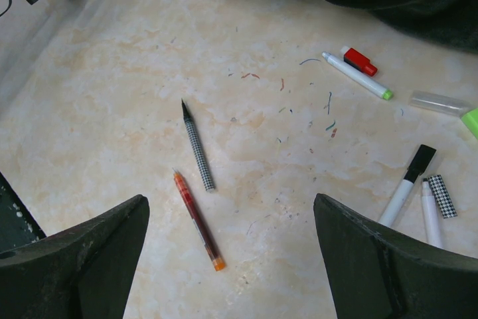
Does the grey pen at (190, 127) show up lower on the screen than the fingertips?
No.
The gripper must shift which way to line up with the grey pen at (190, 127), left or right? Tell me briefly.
Left for the grey pen at (190, 127).
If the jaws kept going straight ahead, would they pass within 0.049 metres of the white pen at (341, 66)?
No.
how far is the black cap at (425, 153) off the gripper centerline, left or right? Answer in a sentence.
I'd say 0.161 metres right.
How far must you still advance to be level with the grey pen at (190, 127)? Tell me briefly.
0.162 metres.
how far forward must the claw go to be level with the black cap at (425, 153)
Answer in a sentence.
That'd be 0.079 metres.
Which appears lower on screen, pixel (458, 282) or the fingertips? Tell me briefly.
Pixel (458, 282) is lower in the photo.
